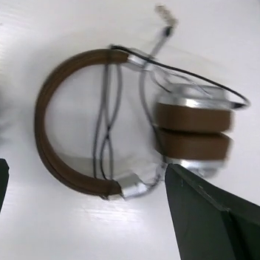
- Where is the plug at (x=164, y=14) left-right relative to the gripper fingers, and how far? Measure in centimetres. Just the number. Positive means right.
= +7.9
- Depth of the plug at (x=164, y=14) from the viewer? Measure in centimetres. Just the number.
= 31.8
